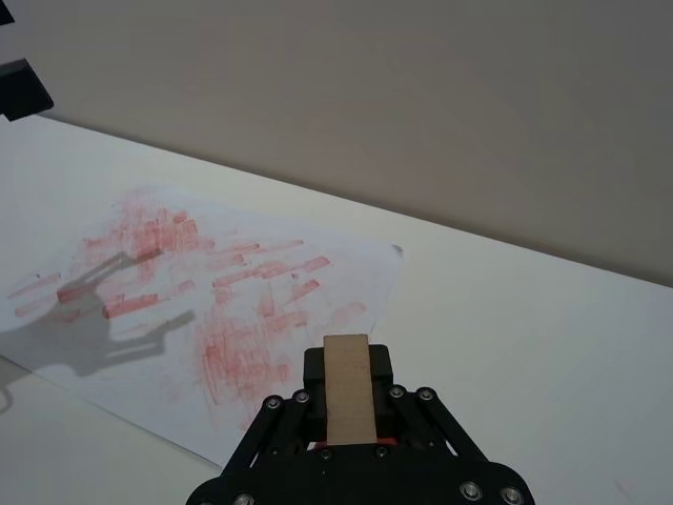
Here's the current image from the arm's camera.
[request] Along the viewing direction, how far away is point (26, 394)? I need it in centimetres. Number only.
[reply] 28.2
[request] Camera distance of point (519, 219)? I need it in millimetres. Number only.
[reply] 331
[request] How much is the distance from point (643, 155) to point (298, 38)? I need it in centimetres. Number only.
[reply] 25.5
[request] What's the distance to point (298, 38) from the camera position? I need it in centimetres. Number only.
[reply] 32.3
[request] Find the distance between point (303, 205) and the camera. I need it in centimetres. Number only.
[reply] 38.8
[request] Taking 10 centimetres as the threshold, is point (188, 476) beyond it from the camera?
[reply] yes
